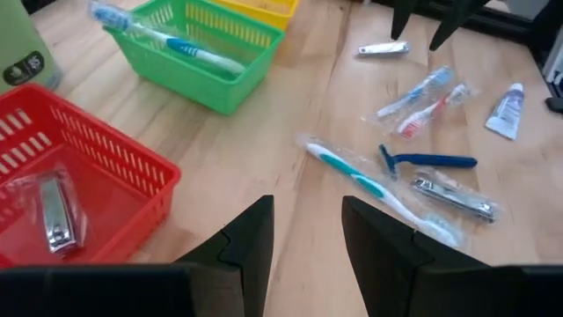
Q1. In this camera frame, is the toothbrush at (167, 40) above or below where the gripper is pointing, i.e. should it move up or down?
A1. up

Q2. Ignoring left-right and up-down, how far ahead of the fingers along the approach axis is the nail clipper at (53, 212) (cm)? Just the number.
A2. 8.5

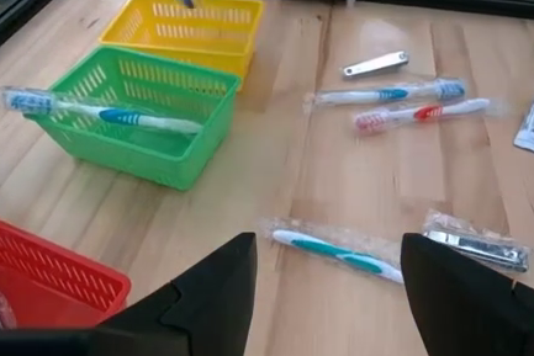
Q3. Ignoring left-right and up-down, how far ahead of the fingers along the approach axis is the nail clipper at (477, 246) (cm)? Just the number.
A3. 18.3

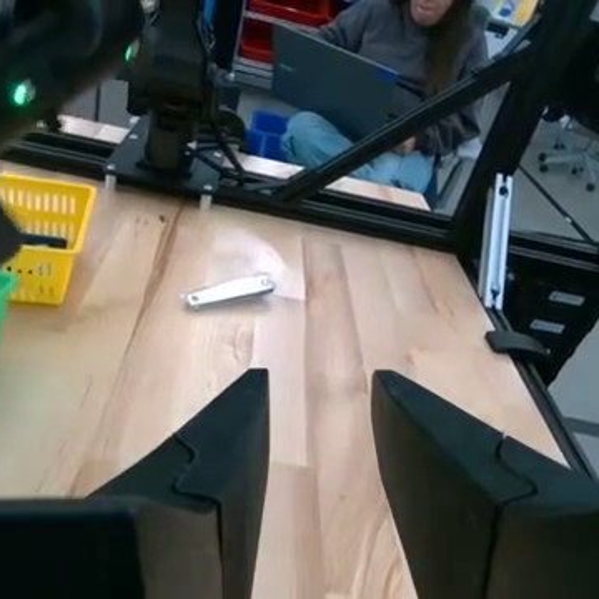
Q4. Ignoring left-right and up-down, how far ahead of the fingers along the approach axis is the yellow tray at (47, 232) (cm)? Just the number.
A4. 37.0

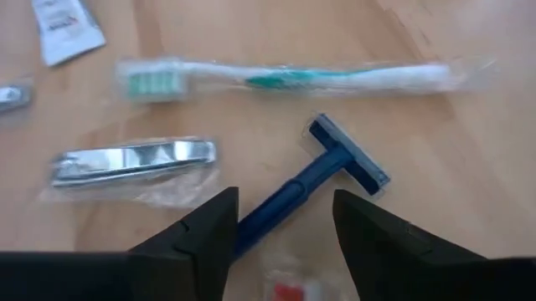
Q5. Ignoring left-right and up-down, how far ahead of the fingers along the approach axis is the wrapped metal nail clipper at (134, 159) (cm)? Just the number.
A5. 2.0

